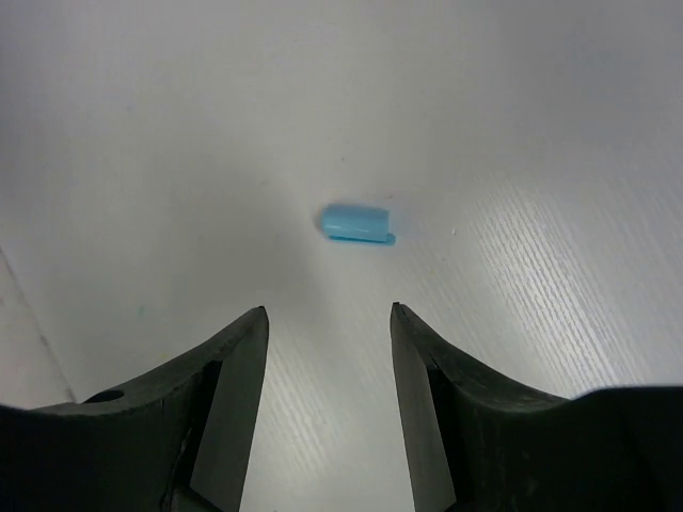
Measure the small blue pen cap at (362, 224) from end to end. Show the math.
Actual span ≈ 4.1 cm
Edges: (321, 221), (389, 226)
Span in the image = √((389 - 321)² + (226 - 221)²) = 68 px
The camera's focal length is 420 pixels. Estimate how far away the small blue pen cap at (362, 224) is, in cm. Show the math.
Depth = focal length × actual span / span in the image = 420 × 4.1 / 68 = 25.3 cm
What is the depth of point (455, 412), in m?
0.067
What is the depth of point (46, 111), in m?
0.297
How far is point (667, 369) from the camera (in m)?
0.246
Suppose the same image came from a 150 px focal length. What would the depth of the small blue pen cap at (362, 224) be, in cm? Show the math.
Depth = focal length × actual span / span in the image = 150 × 4.1 / 68 = 9.0 cm
